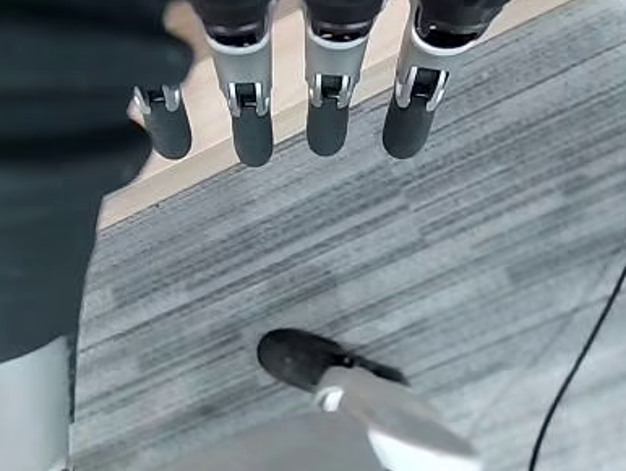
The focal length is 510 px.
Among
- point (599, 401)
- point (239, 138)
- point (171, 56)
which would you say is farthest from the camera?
point (599, 401)

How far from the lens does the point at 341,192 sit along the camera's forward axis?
67.4 cm

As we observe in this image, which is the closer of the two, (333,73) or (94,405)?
(333,73)

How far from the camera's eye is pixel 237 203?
682 millimetres

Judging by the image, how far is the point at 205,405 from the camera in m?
0.629

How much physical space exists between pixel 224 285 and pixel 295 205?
0.140 metres

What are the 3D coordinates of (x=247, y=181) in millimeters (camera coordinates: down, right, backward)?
(-73, -89, -687)

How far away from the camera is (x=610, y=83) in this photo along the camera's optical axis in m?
0.677

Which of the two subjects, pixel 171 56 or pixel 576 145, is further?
pixel 576 145

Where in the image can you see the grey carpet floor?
(548,224)

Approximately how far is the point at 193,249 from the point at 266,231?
0.335ft

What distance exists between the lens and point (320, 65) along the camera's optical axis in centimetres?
16.6

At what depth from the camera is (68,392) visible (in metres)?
0.078

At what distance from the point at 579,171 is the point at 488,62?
0.562 feet

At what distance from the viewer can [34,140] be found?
4.8 cm

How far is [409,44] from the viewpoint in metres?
0.152

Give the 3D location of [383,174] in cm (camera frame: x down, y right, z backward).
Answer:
(-7.6, 8.6, -67.5)
